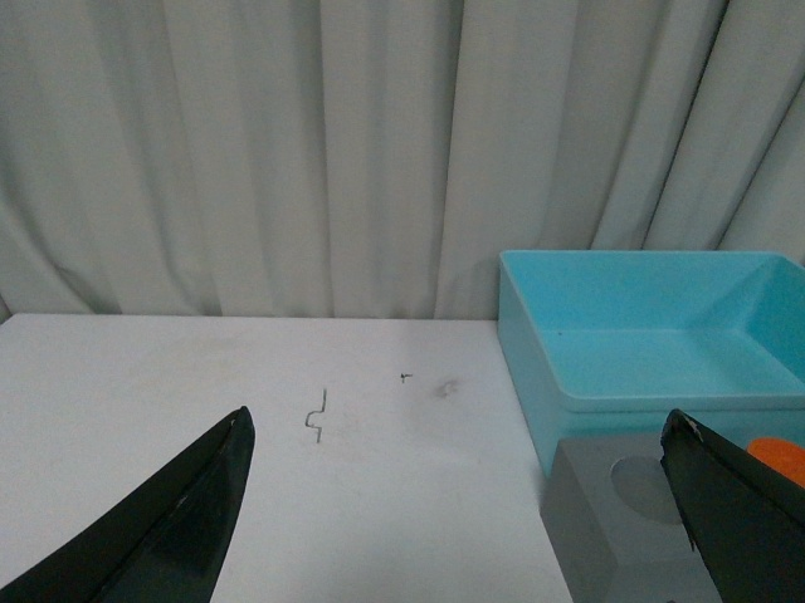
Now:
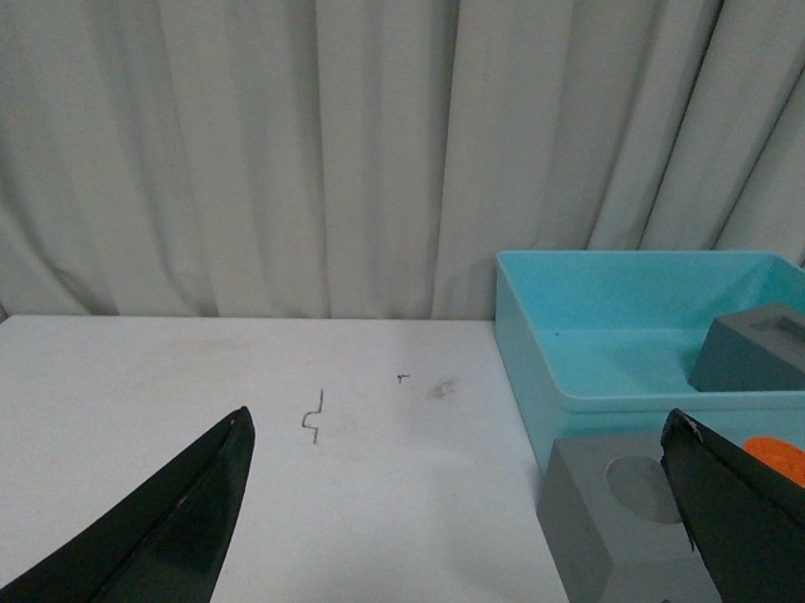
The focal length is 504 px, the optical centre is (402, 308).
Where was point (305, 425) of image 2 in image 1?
[308, 424]
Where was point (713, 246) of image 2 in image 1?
[717, 247]
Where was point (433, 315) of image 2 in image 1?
[436, 315]
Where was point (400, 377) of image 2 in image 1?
[404, 376]
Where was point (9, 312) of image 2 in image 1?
[12, 310]
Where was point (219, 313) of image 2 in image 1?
[222, 312]
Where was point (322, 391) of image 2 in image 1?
[325, 390]
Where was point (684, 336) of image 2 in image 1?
[688, 336]
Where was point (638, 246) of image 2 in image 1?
[641, 247]
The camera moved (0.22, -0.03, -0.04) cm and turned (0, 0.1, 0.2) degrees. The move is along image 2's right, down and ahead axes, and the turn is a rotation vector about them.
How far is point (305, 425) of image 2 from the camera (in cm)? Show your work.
In image 1: (308, 424)
Lens distortion: small
Without the rotation = (308, 424) rotated by (0, -0.1, -0.2) degrees = (307, 424)
Parallax in x = 307 - 305 = 2 px, too small to triangulate
Depth by eye ≈ 45.8 cm
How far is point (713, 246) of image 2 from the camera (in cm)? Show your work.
In image 1: (717, 247)
Lens distortion: small
Without the rotation = (717, 247) rotated by (0, -0.1, -0.2) degrees = (716, 246)
Parallax in x = 716 - 713 = 3 px, too small to triangulate
Depth by eye ≈ 56.8 cm
